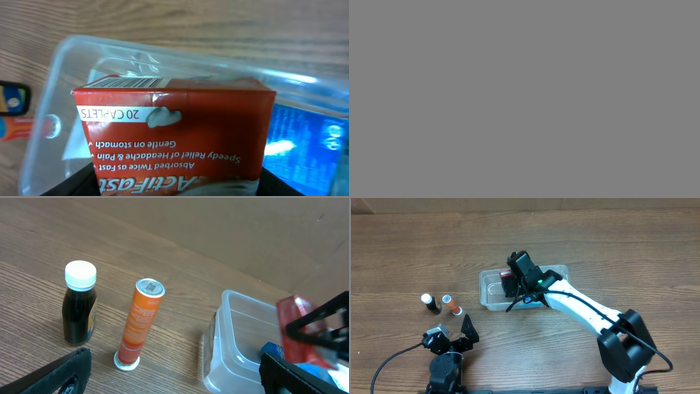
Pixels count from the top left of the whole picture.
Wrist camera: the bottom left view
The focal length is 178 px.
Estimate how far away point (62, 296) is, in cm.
28.8
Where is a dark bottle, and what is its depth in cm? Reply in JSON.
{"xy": [79, 304], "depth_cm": 19.0}
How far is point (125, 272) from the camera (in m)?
0.392
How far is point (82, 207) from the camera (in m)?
0.567
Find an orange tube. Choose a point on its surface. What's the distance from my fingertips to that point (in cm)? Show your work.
Where the fingertips would meet: at (173, 359), depth ~ 9.5 cm
Orange tube: at (140, 323), depth ~ 17.5 cm
Ahead = object depth - fingertip depth = 17.5 - 9.5 = 8.0 cm
Right of the fingertips ~ -3.3 cm
Down from the fingertips ~ -0.7 cm
Distance = sqrt(ahead**2 + right**2 + down**2) = sqrt(8.0**2 + (-3.3)**2 + (-0.7)**2) = 8.7 cm
